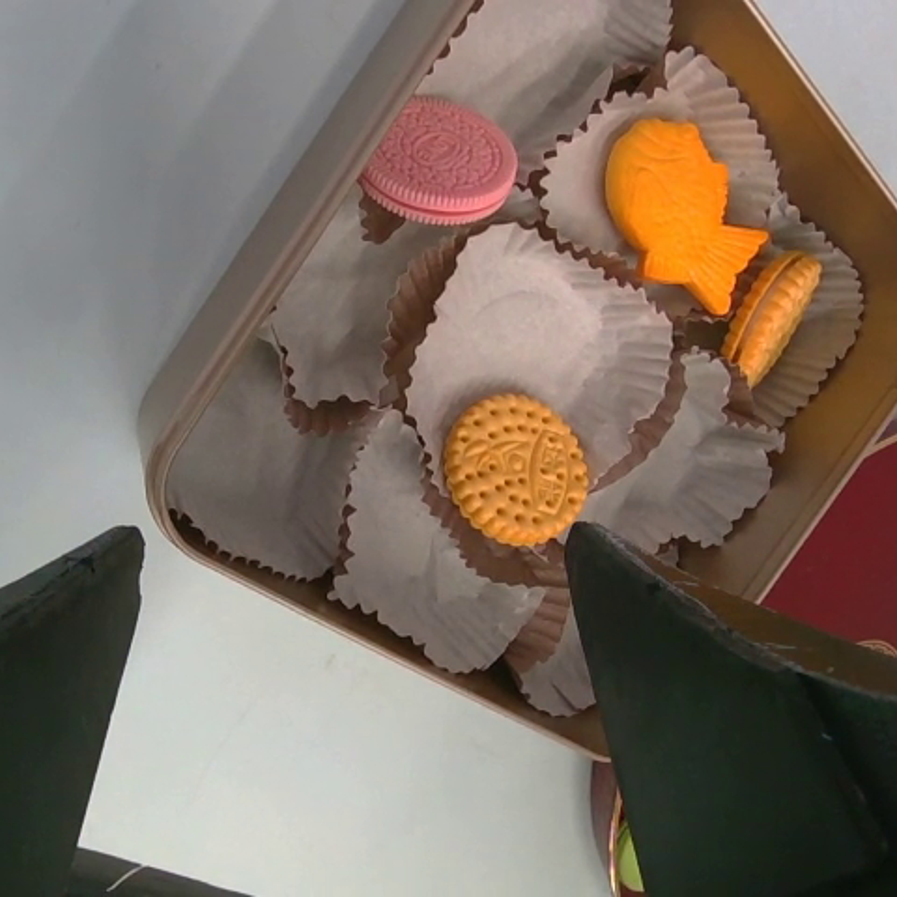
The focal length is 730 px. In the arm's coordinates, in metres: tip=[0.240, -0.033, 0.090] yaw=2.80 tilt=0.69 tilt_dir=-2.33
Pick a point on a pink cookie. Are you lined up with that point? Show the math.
Pink cookie: pixel (443, 163)
Going straight down, the gripper lands at: (280, 457)
Offset right in the image ≈ 0.043 m
Offset up in the image ≈ 0.080 m
Image right, in the arm's axes = (cos(yaw), sin(yaw)) = (cos(2.80), sin(2.80)) = (-0.942, 0.335)
Image up, in the arm's axes = (-sin(yaw), cos(yaw)) = (-0.335, -0.942)
Move = offset right × image right + offset up × image up = 0.043 × (-0.942, 0.335) + 0.080 × (-0.335, -0.942) = (-0.067, -0.061) m
New position = tip + move = (0.240, -0.033) + (-0.067, -0.061) = (0.173, -0.094) m
Distance to move = √((-0.067)² + (-0.061)²) = 0.091 m
Lined up (within 0.02 m)? 0.091 ≥ 0.02, so no
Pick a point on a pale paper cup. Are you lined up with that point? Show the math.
Pale paper cup: pixel (406, 574)
Going straight down, the gripper lands at: (280, 457)
Offset right in the image ≈ 0.037 m
Offset up in the image ≈ -0.040 m
Image right, in the arm's axes = (cos(yaw), sin(yaw)) = (cos(2.80), sin(2.80)) = (-0.942, 0.335)
Image up, in the arm's axes = (-sin(yaw), cos(yaw)) = (-0.335, -0.942)
Move = offset right × image right + offset up × image up = 0.037 × (-0.942, 0.335) + (-0.040) × (-0.335, -0.942) = (-0.021, 0.050) m
New position = tip + move = (0.240, -0.033) + (-0.021, 0.050) = (0.219, 0.017) m
Distance to move = √((-0.021)² + 0.050²) = 0.054 m
Lined up (within 0.02 m)? 0.054 ≥ 0.02, so no
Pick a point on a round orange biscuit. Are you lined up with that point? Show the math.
Round orange biscuit: pixel (514, 468)
Going straight down, the gripper lands at: (280, 457)
Offset right in the image ≈ 0.071 m
Offset up in the image ≈ -0.006 m
Image right, in the arm's axes = (cos(yaw), sin(yaw)) = (cos(2.80), sin(2.80)) = (-0.942, 0.335)
Image up, in the arm's axes = (-sin(yaw), cos(yaw)) = (-0.335, -0.942)
Move = offset right × image right + offset up × image up = 0.071 × (-0.942, 0.335) + (-0.006) × (-0.335, -0.942) = (-0.065, 0.029) m
New position = tip + move = (0.240, -0.033) + (-0.065, 0.029) = (0.175, -0.004) m
Distance to move = √((-0.065)² + 0.029²) = 0.071 m
Lined up (within 0.02 m)? 0.071 ≥ 0.02, so no
